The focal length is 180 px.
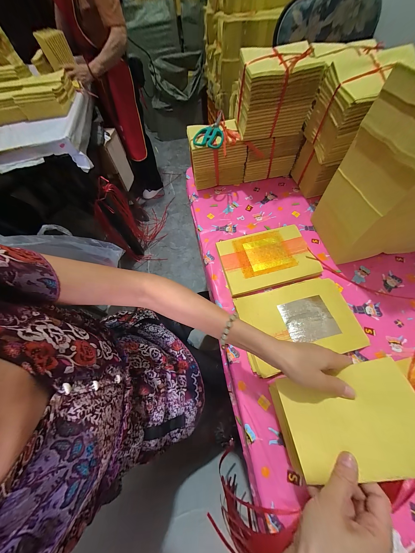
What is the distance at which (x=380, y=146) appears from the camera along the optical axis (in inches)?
12.81

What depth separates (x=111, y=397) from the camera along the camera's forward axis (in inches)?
10.82

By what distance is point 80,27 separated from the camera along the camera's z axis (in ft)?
3.094

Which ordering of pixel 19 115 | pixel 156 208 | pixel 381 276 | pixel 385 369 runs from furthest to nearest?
pixel 156 208 > pixel 19 115 > pixel 381 276 > pixel 385 369

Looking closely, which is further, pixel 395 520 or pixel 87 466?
pixel 395 520

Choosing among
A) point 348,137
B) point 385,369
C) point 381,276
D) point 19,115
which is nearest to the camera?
point 385,369

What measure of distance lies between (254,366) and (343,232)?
0.368 m

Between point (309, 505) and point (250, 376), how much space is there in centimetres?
17.9

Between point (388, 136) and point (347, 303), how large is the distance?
322mm

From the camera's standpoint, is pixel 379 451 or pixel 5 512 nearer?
pixel 5 512

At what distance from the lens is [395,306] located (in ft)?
1.358

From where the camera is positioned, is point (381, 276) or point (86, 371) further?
point (381, 276)

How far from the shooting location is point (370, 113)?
0.320 m

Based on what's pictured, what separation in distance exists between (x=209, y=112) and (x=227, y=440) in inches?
99.33

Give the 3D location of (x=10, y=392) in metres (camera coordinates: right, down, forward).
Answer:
(-0.166, 0.098, 0.154)

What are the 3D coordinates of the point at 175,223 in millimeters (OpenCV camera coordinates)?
(-272, -449, 1556)

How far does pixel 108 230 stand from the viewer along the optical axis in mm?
1215

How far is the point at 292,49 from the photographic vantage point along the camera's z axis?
39.2cm

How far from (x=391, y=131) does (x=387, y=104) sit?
42mm

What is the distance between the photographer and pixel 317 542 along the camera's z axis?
0.177 m

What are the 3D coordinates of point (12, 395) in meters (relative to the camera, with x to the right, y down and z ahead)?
(-0.166, 0.101, 0.155)

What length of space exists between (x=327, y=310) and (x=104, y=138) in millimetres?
1359

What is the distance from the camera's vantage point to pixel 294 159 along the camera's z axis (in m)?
0.574
